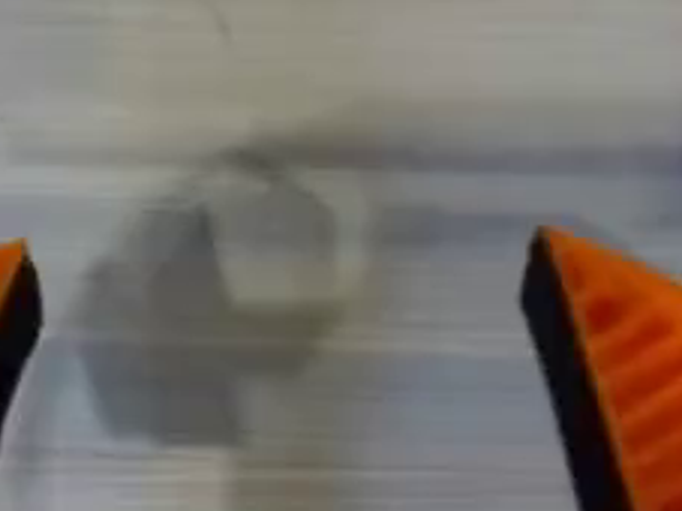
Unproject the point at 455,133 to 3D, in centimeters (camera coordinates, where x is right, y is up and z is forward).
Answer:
(3.5, 3.9, 34.9)

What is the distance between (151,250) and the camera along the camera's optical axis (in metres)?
0.343

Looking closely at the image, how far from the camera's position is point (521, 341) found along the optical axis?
0.355 m

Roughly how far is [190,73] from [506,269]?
117mm

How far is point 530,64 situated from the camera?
350mm

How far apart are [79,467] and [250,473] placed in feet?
0.178

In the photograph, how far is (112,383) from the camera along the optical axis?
0.345m

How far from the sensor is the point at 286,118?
13.55 inches

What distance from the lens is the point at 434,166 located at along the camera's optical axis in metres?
0.349

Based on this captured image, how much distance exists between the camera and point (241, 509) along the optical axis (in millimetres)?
352

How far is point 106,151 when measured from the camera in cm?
34.0

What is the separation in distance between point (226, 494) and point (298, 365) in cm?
4.7

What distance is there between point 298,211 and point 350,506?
95mm

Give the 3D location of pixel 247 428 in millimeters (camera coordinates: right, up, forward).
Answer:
(-30, -55, 350)

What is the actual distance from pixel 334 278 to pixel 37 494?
11.7 centimetres

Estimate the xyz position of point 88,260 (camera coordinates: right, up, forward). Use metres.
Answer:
(-0.080, -0.001, 0.342)

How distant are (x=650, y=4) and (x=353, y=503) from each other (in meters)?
0.183

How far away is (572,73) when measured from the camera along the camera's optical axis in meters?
0.351
